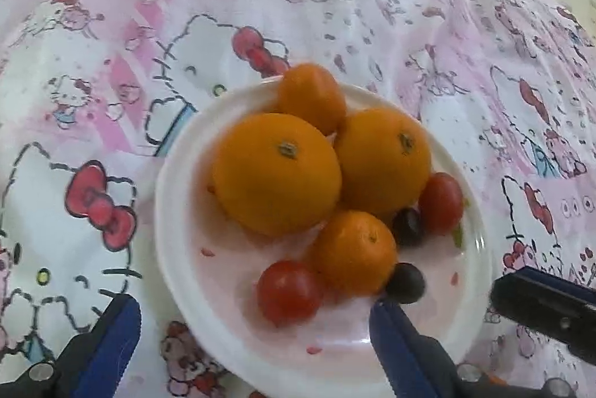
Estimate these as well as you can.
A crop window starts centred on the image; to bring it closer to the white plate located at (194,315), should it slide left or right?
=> left
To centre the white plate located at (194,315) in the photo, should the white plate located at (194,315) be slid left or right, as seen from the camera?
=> right
